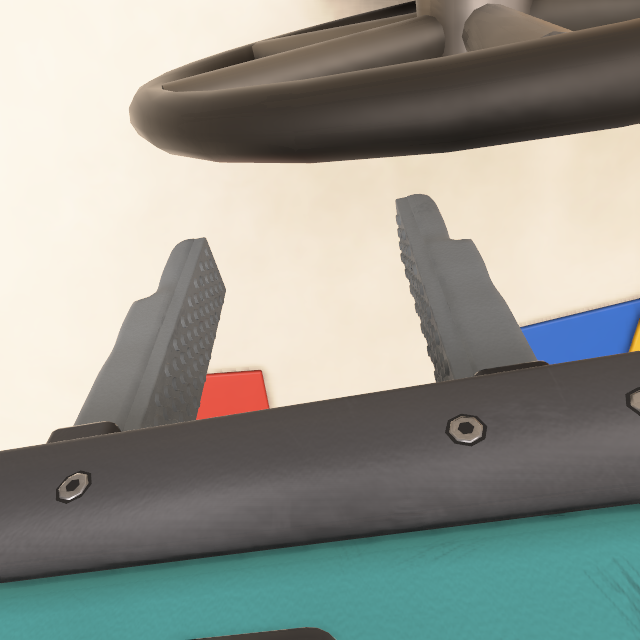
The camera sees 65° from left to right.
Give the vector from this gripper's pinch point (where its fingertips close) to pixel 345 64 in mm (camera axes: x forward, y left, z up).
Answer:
(12, -13, 61)

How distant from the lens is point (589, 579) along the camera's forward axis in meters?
0.044

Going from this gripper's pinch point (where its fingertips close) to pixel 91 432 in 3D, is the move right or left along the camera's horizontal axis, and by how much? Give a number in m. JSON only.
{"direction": "left", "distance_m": 0.035}

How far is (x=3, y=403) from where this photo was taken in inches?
19.55

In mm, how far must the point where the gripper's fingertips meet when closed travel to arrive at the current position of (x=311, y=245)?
254

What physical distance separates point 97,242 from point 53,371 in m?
0.152

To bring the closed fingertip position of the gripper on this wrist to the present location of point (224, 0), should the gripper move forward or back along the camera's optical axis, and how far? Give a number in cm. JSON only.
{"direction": "forward", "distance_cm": 16.1}

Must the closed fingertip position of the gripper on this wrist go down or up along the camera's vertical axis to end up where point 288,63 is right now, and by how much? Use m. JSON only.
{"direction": "up", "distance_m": 0.059}

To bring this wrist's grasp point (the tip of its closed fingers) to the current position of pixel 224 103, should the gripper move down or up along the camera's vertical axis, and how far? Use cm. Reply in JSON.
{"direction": "up", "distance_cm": 2.4}

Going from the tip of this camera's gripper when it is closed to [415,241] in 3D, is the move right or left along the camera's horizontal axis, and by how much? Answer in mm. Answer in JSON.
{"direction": "right", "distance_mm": 27}

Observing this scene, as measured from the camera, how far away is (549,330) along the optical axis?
17.33 inches

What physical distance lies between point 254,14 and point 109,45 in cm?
9.7

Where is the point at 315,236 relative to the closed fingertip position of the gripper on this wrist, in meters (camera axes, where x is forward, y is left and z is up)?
(0.247, -0.001, 0.044)

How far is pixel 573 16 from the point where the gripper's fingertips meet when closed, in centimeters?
11.1

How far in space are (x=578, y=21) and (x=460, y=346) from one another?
13.1 cm

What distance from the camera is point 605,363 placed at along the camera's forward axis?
0.207ft

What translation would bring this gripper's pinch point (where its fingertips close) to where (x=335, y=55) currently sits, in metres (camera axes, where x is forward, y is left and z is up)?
(0.010, -0.009, 0.063)

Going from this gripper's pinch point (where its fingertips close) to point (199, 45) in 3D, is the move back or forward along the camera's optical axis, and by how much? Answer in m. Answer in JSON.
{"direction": "forward", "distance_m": 0.174}

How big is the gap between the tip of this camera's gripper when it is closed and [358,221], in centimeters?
24.8

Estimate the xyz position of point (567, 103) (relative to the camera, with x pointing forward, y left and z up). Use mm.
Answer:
(78, -39, 34)
